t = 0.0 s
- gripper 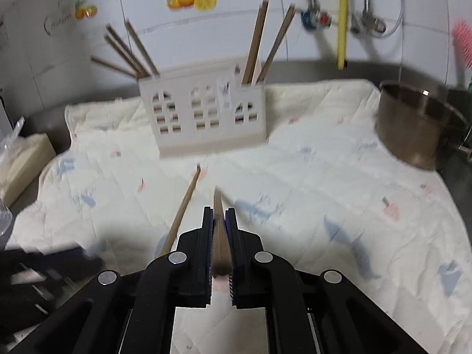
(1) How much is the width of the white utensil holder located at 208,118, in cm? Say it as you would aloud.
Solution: Nineteen centimetres.
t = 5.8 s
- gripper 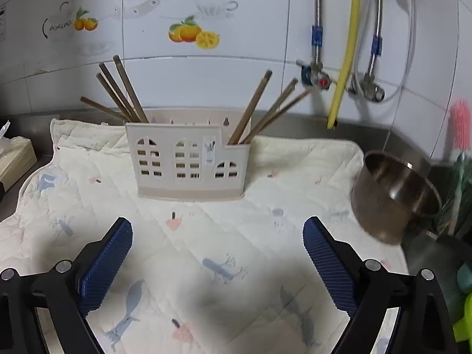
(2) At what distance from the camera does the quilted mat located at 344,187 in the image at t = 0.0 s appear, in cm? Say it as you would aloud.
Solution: Twenty-six centimetres.
